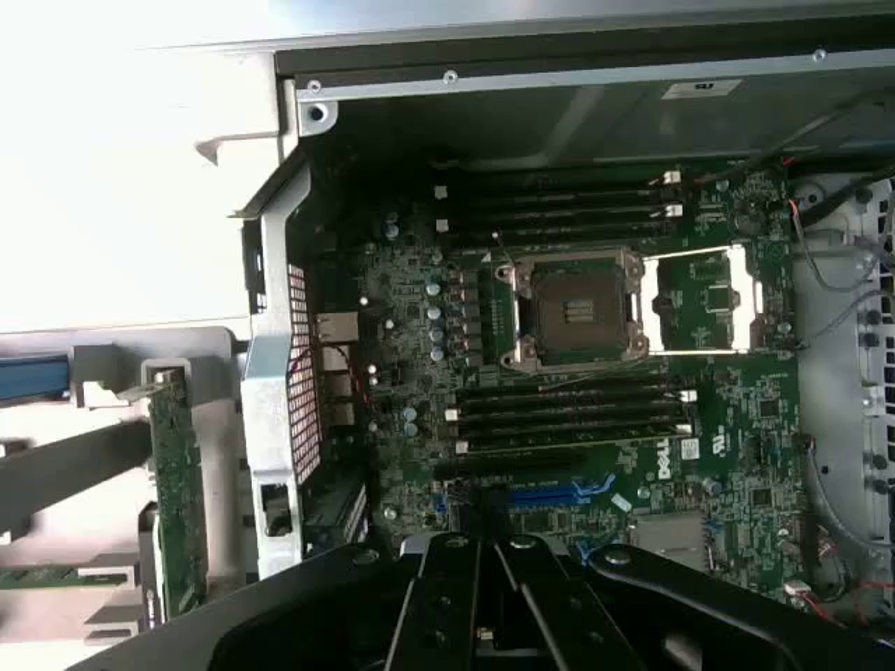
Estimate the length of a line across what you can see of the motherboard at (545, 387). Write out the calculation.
Real size: about 30.4 cm
Edge pixels: (327, 396), (796, 378)
Size in pixels = sqrt((796 - 327)^2 + (396 - 378)^2) = 469 px
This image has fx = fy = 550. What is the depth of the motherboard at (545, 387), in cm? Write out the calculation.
Distance from the camera = focal length * real size / size in pixels = 550 * 30.4 / 469 = 35.7 cm
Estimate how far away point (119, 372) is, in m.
0.364
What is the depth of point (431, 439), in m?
0.354
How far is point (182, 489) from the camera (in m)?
0.319
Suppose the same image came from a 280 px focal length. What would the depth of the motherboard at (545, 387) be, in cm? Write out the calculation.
Distance from the camera = focal length * real size / size in pixels = 280 * 30.4 / 469 = 18.1 cm
